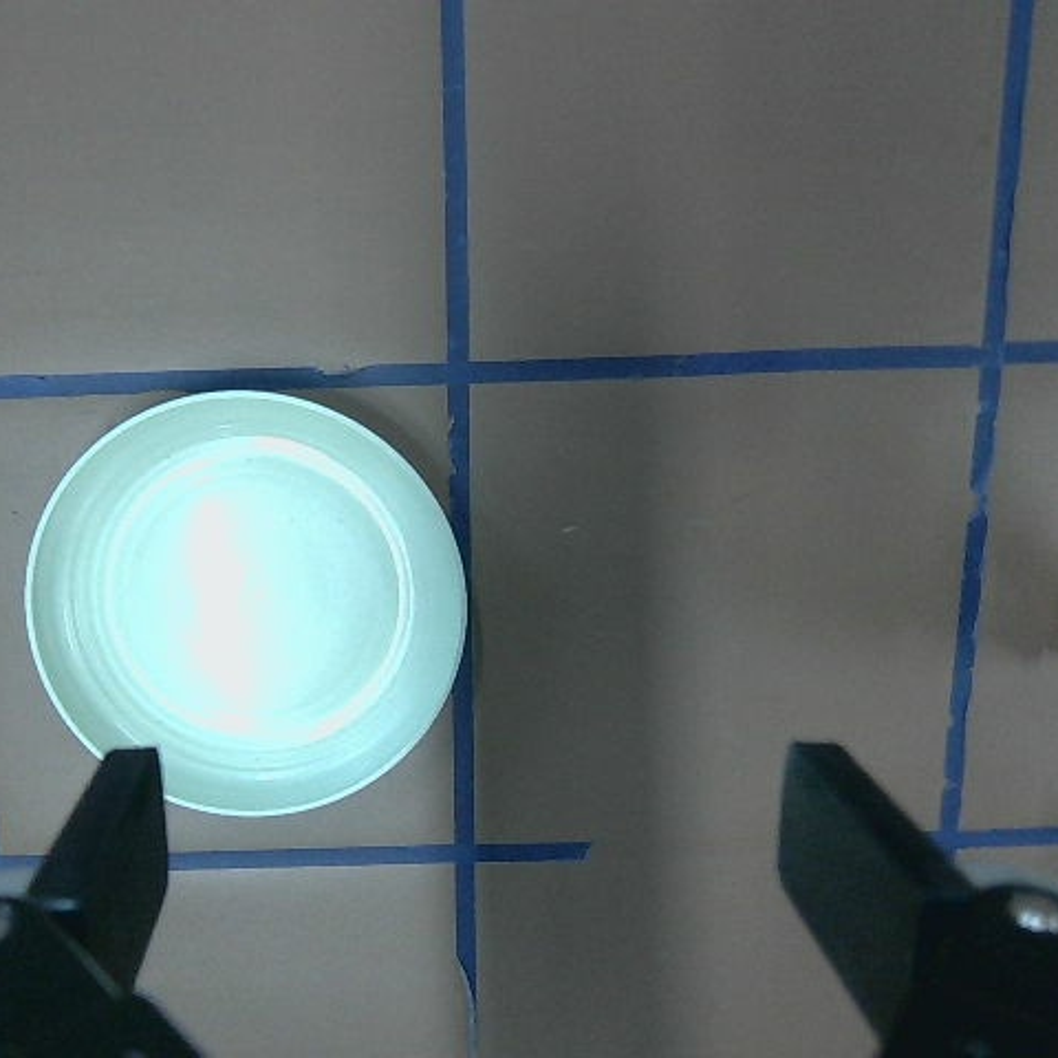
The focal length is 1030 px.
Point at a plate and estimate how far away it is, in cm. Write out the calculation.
Position in the image: (250, 589)
Endpoints: (59, 485), (435, 717)
Span in the image = sqrt((435 - 59)**2 + (717 - 485)**2) = 442 px
Real span ~ 20.0 cm
Distance from the camera = focal length * real span / span in the image = 1030 * 20.0 / 442 = 46.6 cm
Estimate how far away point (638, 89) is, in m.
0.44
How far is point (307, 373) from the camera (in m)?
0.47
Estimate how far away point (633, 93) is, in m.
0.44
